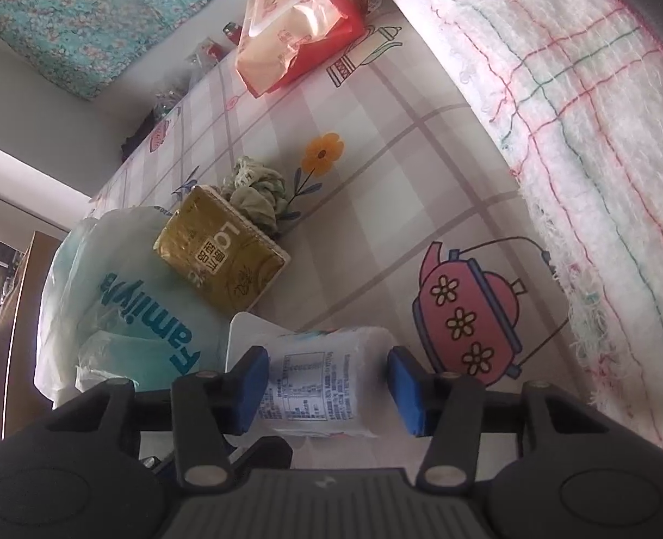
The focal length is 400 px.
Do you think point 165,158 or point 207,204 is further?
point 165,158

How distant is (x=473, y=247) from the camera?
0.184 meters

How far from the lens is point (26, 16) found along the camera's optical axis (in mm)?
1284

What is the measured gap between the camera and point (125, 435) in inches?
2.75

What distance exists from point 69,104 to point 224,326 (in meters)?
2.154

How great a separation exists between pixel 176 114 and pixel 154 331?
16.67 inches

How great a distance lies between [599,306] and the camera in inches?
4.41

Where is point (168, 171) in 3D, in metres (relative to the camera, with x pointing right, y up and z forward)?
(-0.202, 0.121, 0.472)

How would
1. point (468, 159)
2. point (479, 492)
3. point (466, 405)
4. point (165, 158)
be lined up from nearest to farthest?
point (479, 492) < point (466, 405) < point (468, 159) < point (165, 158)

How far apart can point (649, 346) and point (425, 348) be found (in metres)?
0.103

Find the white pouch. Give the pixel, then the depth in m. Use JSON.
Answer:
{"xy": [320, 381], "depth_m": 0.127}

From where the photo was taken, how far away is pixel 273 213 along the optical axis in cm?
26.6

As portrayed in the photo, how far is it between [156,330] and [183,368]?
29mm

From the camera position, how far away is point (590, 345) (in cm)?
11.8

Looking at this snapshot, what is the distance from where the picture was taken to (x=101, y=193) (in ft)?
2.271

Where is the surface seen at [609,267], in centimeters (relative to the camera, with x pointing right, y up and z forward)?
(8.6, 0.0, 10.6)

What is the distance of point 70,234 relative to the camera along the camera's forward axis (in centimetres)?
29.6

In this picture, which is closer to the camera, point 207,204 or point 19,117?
point 207,204
